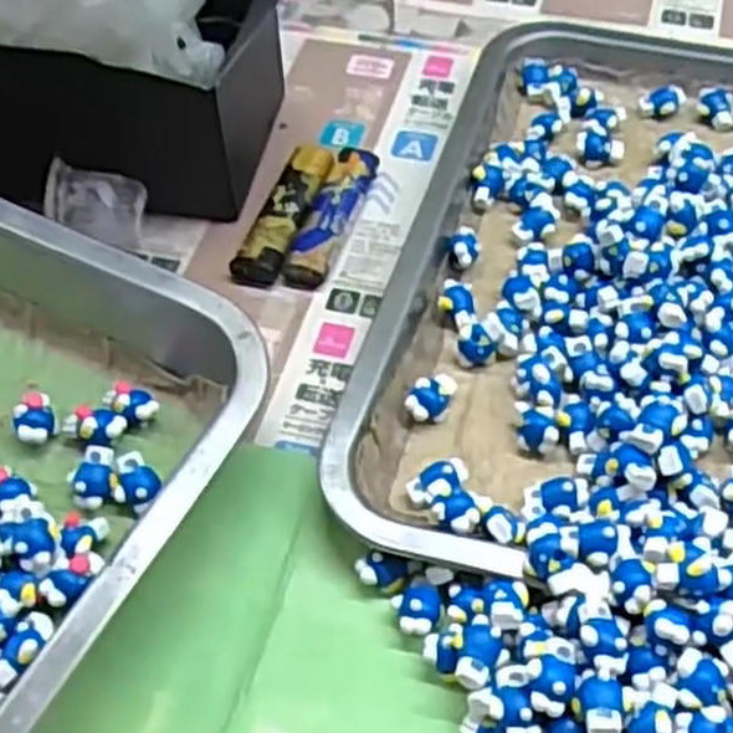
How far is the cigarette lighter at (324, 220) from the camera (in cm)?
43.6
